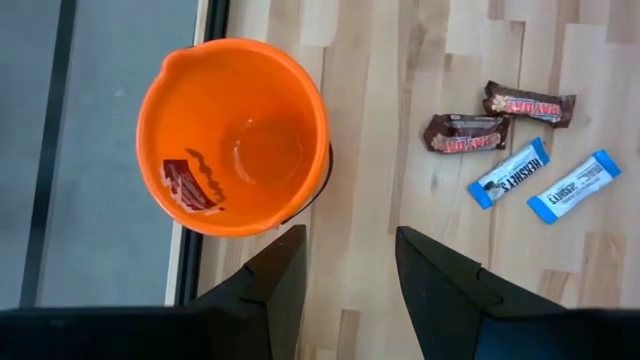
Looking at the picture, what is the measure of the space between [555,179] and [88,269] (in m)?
1.61

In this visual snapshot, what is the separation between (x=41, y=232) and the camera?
136.1 cm

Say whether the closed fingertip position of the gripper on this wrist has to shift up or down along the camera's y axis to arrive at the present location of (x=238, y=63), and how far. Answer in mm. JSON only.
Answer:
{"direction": "up", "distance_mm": 127}

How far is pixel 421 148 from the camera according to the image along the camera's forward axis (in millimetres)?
383

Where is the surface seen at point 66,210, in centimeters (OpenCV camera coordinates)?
(-108.0, 11.5, 135.0)

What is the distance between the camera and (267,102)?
1.201 ft

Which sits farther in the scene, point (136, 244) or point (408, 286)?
point (136, 244)

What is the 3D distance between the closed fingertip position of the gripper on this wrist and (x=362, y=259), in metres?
0.29

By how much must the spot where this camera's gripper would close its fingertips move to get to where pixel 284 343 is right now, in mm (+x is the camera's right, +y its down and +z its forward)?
(-19, 17, -37)

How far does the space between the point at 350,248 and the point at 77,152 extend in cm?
144.8

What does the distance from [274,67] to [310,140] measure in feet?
0.35

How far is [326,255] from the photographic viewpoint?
1.290 ft

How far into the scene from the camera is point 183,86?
29.4cm

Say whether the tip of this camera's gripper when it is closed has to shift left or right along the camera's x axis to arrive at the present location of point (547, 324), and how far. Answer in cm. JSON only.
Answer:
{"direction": "right", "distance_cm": 2.1}

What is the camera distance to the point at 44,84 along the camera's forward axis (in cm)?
137.2

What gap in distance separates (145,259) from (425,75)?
1319 millimetres

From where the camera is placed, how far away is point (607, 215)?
1.181ft

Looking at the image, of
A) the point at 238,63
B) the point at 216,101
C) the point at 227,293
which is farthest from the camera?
the point at 216,101

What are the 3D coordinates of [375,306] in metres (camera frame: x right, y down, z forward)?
(0.063, 0.147, 0.386)

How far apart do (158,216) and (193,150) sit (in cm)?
110.6

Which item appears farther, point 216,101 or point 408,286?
point 216,101

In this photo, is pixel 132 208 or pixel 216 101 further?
pixel 132 208

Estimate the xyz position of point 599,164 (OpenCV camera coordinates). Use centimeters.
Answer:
(30.1, -2.0, 34.9)

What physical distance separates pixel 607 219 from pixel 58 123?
70.14 inches

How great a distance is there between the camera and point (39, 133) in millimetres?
1371

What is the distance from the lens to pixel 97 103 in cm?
134.2

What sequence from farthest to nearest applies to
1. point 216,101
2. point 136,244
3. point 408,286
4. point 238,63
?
1. point 136,244
2. point 216,101
3. point 238,63
4. point 408,286
